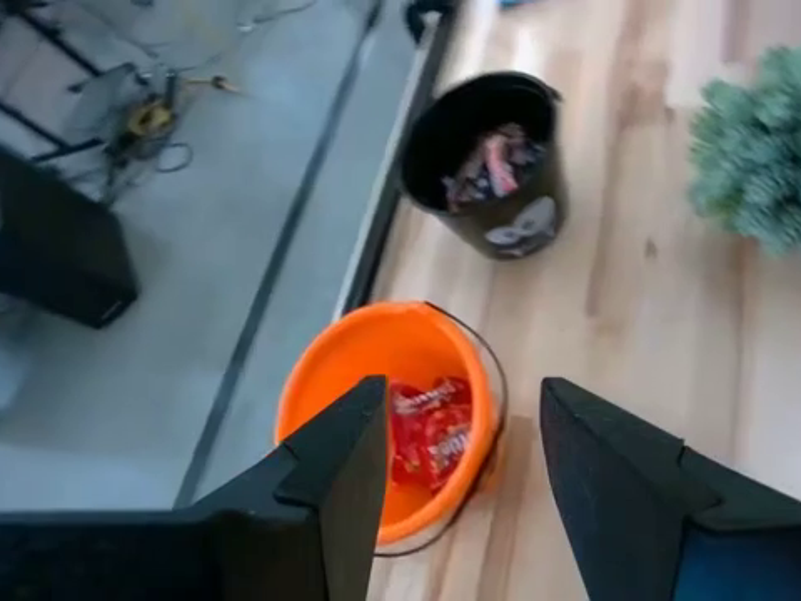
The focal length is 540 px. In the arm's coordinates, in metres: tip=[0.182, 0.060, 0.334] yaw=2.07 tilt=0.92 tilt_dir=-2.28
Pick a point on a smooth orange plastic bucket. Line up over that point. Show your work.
Smooth orange plastic bucket: pixel (396, 341)
Where the gripper would land: (641, 538)
Error right in the image ≈ -0.147 m
Error up in the image ≈ 0.143 m
Image right, in the arm's axes = (cos(yaw), sin(yaw)) = (cos(2.07), sin(2.07)) = (-0.479, 0.878)
Image up, in the arm's axes = (-sin(yaw), cos(yaw)) = (-0.878, -0.479)
Move = error right · image right + error up · image up = -0.147 · (-0.479, 0.878) + 0.143 · (-0.878, -0.479) = (-0.055, -0.198) m
New position = tip + move = (0.182, 0.060) + (-0.055, -0.198) = (0.127, -0.138) m
Distance to move = √((-0.055)² + (-0.198)²) = 0.205 m
Lined up to begin with (within 0.02 m)? 0.205 ≥ 0.02, so no
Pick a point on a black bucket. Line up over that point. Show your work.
Black bucket: pixel (509, 224)
Where the gripper would land: (641, 538)
Error right in the image ≈ -0.052 m
Error up in the image ≈ 0.243 m
Image right, in the arm's axes = (cos(yaw), sin(yaw)) = (cos(2.07), sin(2.07)) = (-0.479, 0.878)
Image up, in the arm's axes = (-sin(yaw), cos(yaw)) = (-0.878, -0.479)
Move = error right · image right + error up · image up = -0.052 · (-0.479, 0.878) + 0.243 · (-0.878, -0.479) = (-0.188, -0.162) m
New position = tip + move = (0.182, 0.060) + (-0.188, -0.162) = (-0.006, -0.102) m
Distance to move = √((-0.188)² + (-0.162)²) = 0.248 m
Lined up to begin with (within 0.02 m)? 0.248 ≥ 0.02, so no
